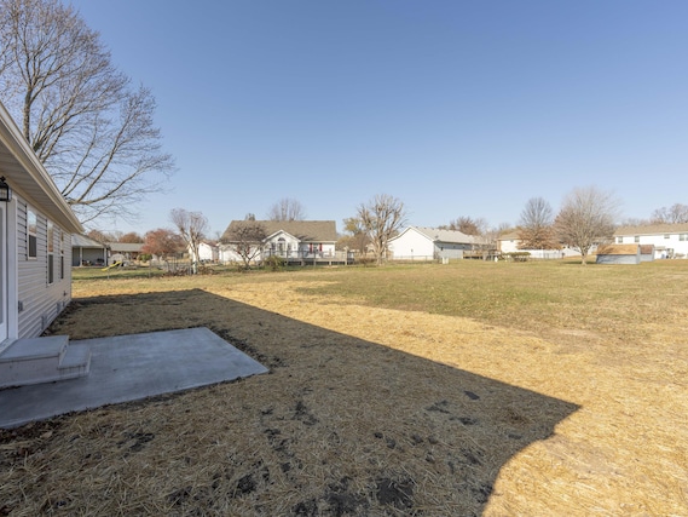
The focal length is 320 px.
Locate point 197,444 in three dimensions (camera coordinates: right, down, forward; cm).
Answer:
(-113, 143, 240)

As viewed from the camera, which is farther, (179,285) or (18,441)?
(179,285)

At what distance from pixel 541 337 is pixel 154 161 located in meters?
19.2

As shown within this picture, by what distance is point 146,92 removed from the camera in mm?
16412

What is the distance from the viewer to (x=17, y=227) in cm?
455

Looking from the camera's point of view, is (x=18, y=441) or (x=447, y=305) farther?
(x=447, y=305)

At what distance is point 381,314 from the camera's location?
8376mm

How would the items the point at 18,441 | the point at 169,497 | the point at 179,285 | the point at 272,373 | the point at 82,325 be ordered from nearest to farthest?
the point at 169,497 → the point at 18,441 → the point at 272,373 → the point at 82,325 → the point at 179,285

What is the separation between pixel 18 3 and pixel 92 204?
8.09 m

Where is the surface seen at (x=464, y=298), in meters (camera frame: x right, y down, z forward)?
(3.98, 1.33, 10.84)

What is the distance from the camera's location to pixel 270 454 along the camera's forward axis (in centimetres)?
234

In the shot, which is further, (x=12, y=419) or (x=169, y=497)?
(x=12, y=419)

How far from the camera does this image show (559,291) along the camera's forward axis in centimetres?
1257

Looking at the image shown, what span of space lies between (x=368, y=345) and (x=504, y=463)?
321 centimetres

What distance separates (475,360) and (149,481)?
4.26 m

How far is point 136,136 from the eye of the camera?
650 inches

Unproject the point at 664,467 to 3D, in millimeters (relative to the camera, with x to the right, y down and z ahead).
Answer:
(2250, 1477, 2379)

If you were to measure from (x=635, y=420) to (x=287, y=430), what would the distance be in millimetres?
3176

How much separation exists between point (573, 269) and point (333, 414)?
92.1 feet

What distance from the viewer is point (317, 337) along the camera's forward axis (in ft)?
19.6

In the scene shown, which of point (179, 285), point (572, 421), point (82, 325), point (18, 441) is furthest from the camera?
point (179, 285)

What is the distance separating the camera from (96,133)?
1537 centimetres

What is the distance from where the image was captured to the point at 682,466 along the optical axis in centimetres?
240
